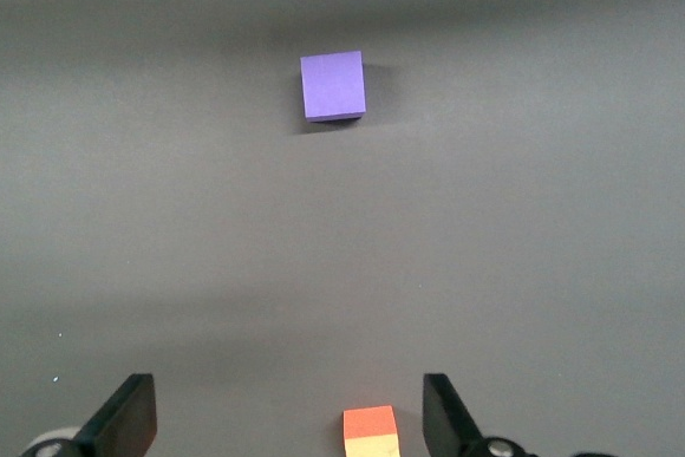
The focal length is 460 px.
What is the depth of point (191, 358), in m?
0.57
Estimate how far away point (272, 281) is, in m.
0.55
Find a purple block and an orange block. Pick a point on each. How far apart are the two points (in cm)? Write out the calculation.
Purple block: pixel (333, 85), depth ≈ 46.4 cm
Orange block: pixel (370, 445), depth ≈ 52.1 cm
Difference in the image plane ≈ 39.7 cm
Depth difference = 52.1 - 46.4 = 5.7 cm
Distance = sqrt(difference in the image plane^2 + depth difference^2) = sqrt(39.7^2 + 5.7^2) = 40.1 cm
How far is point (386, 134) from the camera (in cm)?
52.0
